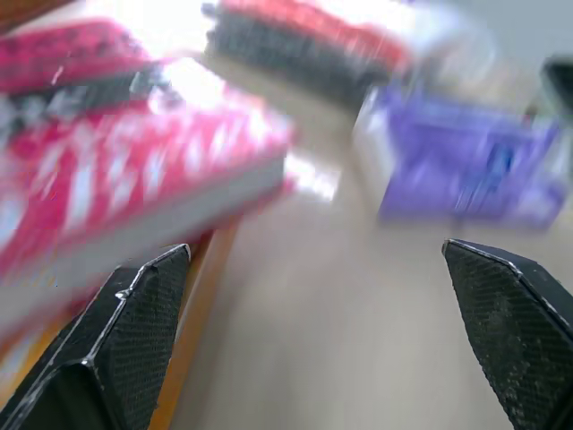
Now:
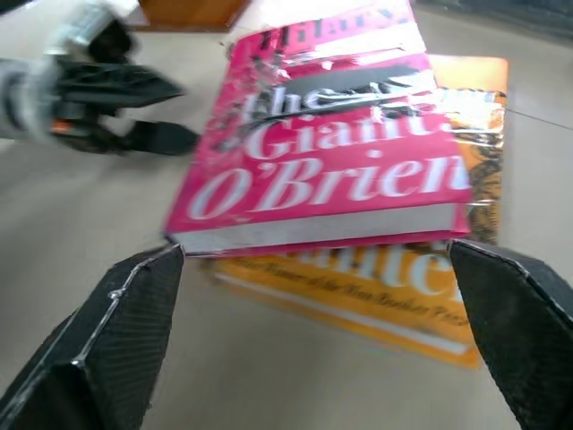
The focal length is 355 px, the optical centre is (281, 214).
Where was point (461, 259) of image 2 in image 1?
on the gripper
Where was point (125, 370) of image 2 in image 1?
on the gripper
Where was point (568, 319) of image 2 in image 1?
on the gripper
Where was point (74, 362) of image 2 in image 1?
on the gripper
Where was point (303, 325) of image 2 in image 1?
out of view
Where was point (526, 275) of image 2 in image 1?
on the gripper
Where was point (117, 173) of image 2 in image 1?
out of view
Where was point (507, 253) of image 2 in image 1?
on the gripper
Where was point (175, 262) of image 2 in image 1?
on the gripper
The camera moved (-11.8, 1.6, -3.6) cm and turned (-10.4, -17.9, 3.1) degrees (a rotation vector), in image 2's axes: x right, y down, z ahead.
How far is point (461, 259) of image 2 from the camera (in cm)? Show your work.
Match in image 1: it moves with the camera, so can't triangulate
Depth by eye ≈ 8.9 cm
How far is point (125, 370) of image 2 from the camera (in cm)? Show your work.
Match in image 1: it moves with the camera, so can't triangulate
Depth by eye ≈ 6.7 cm
